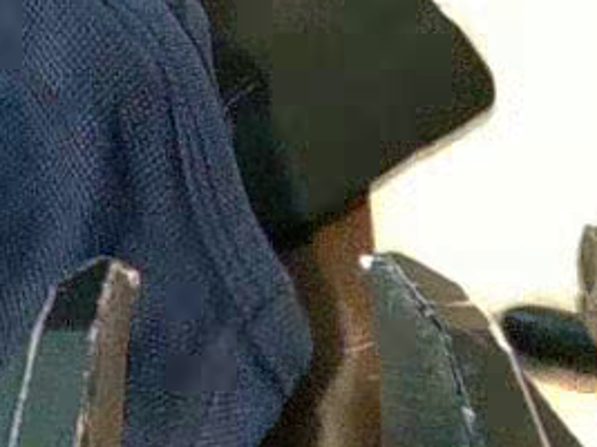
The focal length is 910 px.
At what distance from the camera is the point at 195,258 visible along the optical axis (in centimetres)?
15.0

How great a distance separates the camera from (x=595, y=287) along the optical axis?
0.631 meters

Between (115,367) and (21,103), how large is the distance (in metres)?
0.063

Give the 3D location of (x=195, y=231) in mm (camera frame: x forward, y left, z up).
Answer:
(150, 17, -1)

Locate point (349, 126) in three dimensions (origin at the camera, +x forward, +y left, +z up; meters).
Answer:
(0.198, -0.011, 0.021)

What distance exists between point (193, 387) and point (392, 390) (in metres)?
0.060

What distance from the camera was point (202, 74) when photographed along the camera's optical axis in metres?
0.157

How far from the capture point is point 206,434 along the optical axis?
15.4 centimetres

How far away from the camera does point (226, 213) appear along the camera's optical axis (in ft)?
0.497

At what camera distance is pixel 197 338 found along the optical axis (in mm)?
151

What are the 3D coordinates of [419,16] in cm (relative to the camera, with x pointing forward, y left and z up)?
(20.7, -2.7, 4.7)

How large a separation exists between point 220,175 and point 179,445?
0.152 feet

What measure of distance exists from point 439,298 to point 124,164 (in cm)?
6.6

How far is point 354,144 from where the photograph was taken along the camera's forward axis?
0.645ft

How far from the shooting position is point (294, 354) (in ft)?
0.505

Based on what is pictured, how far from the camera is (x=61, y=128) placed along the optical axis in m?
0.140

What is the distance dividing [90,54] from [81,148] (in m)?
0.015
